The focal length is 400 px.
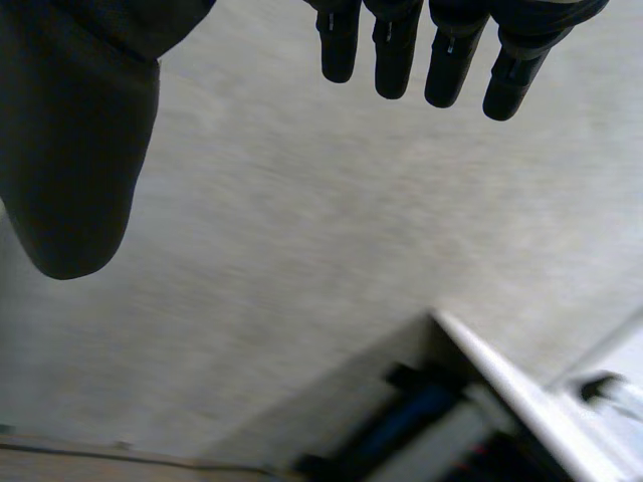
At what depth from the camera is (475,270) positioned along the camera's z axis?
1.095 metres

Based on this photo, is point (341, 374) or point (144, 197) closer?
point (144, 197)

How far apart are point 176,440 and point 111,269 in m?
0.554

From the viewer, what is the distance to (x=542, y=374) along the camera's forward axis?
163.7 centimetres

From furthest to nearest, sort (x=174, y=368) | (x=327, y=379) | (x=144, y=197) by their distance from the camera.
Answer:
(x=327, y=379) → (x=174, y=368) → (x=144, y=197)

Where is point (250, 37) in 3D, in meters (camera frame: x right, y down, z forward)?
(-0.101, -0.300, 0.589)

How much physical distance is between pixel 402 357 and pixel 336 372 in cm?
22.0

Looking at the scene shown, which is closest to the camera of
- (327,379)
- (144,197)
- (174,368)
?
(144,197)

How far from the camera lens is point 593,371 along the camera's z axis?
1677 mm

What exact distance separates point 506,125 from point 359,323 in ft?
1.920

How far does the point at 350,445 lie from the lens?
1283 millimetres

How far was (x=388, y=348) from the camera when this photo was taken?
1137 millimetres

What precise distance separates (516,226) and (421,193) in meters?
0.363

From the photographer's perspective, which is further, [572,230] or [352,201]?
[572,230]

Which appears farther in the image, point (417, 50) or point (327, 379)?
point (327, 379)

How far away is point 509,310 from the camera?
4.168 feet

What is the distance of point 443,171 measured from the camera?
861 mm

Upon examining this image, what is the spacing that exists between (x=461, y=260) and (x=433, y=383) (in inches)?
16.73

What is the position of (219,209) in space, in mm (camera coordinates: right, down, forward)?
(-179, -51, 720)

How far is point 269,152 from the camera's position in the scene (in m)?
0.696

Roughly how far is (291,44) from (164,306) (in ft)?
1.773

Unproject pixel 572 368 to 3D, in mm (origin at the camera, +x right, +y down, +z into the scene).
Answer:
(1101, 565, 1699)

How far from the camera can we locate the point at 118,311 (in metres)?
0.754
